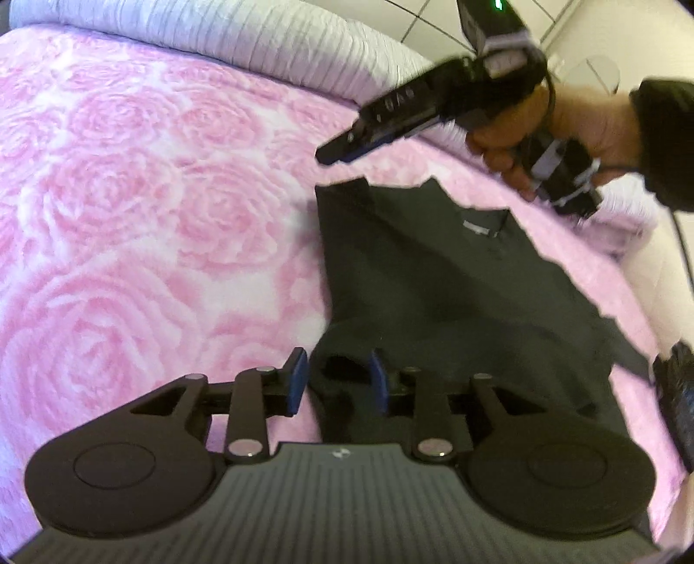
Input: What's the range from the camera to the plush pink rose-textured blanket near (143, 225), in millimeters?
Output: 191 mm.
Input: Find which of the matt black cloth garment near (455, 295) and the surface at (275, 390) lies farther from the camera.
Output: The matt black cloth garment near (455, 295).
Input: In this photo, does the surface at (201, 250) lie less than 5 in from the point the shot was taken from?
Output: No.
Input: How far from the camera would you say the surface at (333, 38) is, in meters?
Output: 0.389 m.
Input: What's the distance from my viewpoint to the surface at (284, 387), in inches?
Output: 3.9 in.
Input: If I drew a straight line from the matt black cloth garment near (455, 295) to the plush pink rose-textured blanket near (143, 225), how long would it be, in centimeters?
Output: 25.9 cm.
